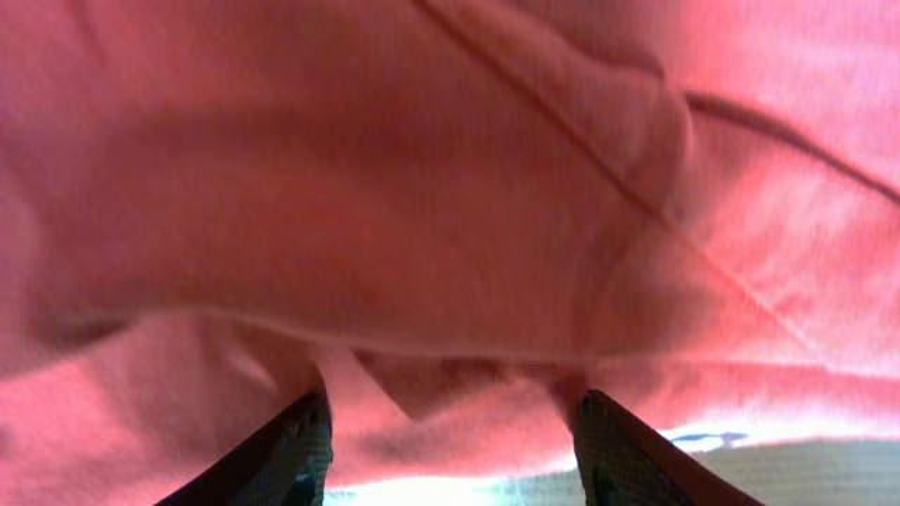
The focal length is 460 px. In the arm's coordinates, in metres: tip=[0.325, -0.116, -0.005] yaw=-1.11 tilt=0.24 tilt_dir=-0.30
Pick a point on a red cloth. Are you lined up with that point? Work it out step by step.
Red cloth: at (408, 197)
Spot straight below the gripper: (447, 410)
Offset right in the image ≈ -0.007 m
Offset up in the image ≈ 0.046 m
Image right, in the arm's axes = (cos(yaw), sin(yaw)) = (cos(-1.11), sin(-1.11)) = (0.445, -0.896)
Image up, in the arm's axes = (-sin(yaw), cos(yaw)) = (0.896, 0.445)
Move = offset right × image right + offset up × image up = -0.007 × (0.445, -0.896) + 0.046 × (0.896, 0.445) = (0.038, 0.027) m
Goal = tip + move = (0.325, -0.116) + (0.038, 0.027) = (0.363, -0.089) m
Length of the move = √(0.038² + 0.027²) = 0.047 m
Lined up (within 0.02 m)? 0.047 ≥ 0.02, so no
